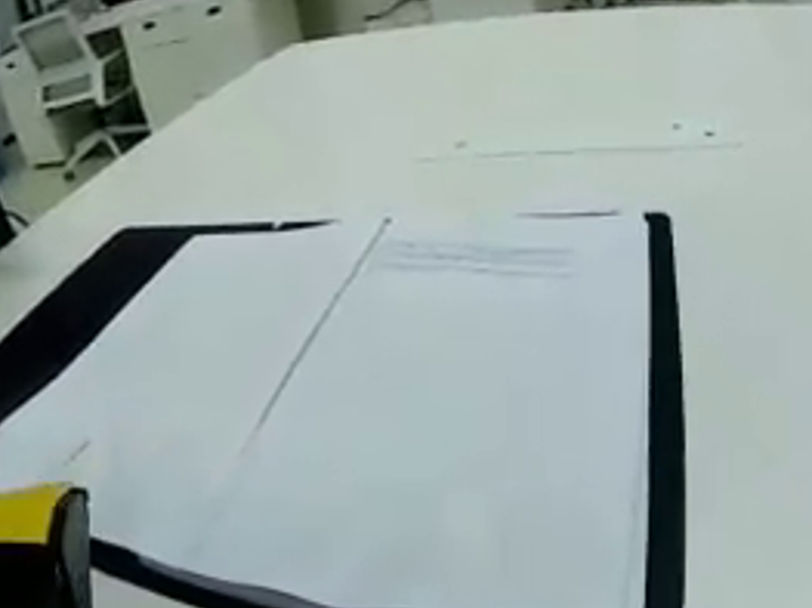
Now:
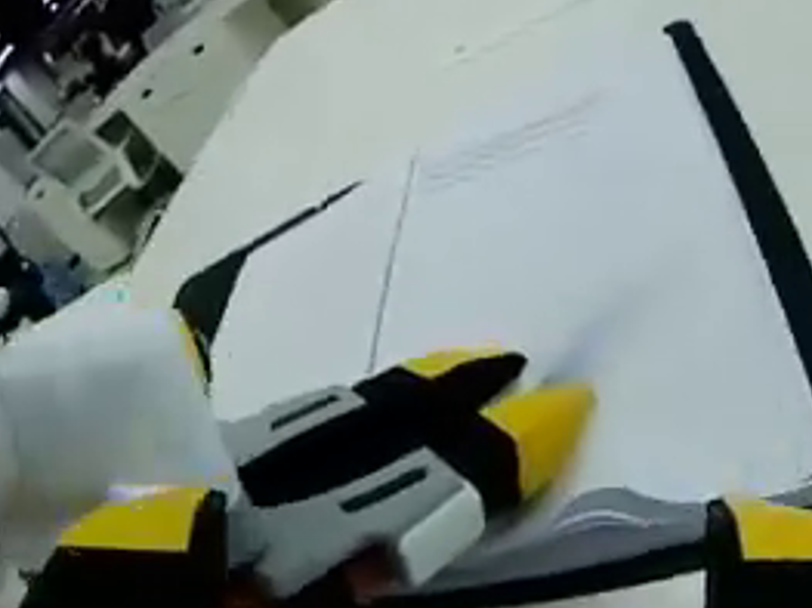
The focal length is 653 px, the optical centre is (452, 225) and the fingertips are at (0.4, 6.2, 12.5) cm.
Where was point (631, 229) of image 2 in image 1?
[546, 378]
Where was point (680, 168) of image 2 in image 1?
[609, 343]
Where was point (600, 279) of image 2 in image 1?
[502, 409]
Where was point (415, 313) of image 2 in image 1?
[331, 366]
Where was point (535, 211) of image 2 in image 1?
[470, 326]
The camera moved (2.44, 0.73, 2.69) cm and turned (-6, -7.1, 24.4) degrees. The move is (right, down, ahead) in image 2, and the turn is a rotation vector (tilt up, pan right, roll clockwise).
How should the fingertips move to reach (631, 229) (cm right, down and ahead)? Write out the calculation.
In image 1: (546, 378)
Lens distortion: small
Without the rotation = (546, 378) rotated by (6, 7.1, -24.4) degrees = (668, 243)
Disparity in x = 668 − 631 = 37 px
Pixels from centre = 668 − 452 = 216 px
Depth = (focal length × move right − pixels from centre × move ahead) ÷ disparity = (653 × 2.44 − 216 × 2.69) ÷ 37 = (1593.32 − 581.04) ÷ 37 = 1012.28 ÷ 37 = 27.4 cm
Right of the camera ≈ 7.7 cm
Down from the camera ≈ 0.2 cm
From the fingertips = (right, down, depth) − fingertips = (7.7, 0.2, 27.4) − (0.4, 6.2, 12.5) = (7.3, -6.0, 14.9) cm
If I closed now, would that point be between the fingertips? no
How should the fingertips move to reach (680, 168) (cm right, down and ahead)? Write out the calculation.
In image 1: (609, 343)
Lens distortion: too large to triangulate
Estimated depth ≈ 27.7 cm
Right of the camera ≈ 10.2 cm
Down from the camera ≈ -2.6 cm
From the fingertips = (right, down, depth) − fingertips = (10.2, -2.6, 27.7) − (0.4, 6.2, 12.5) = (9.8, -8.8, 15.2) cm
If I closed now, would that point be between the fingertips? no
